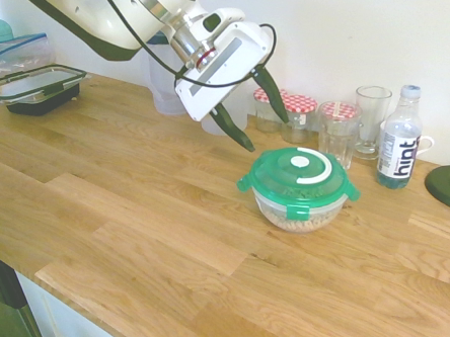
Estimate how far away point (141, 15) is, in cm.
57.4
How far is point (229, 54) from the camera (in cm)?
63.9
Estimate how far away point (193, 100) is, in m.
0.70
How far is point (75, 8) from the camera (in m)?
0.51
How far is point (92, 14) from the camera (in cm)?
55.8
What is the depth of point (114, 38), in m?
0.58
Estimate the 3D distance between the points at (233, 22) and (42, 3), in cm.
26.3
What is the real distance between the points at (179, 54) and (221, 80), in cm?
8.2
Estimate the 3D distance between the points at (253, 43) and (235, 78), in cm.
6.7
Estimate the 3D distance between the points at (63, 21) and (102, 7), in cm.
7.9
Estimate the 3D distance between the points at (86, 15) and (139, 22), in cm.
7.4
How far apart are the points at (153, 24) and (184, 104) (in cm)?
16.3
